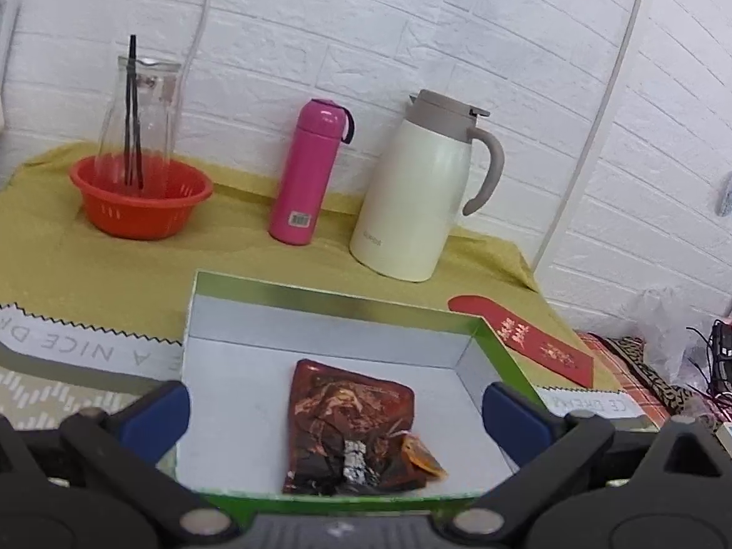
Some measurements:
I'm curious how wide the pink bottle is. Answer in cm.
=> ~6.1 centimetres
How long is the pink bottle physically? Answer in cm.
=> ~20.0 centimetres
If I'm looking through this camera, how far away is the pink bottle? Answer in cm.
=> ~57.8 centimetres
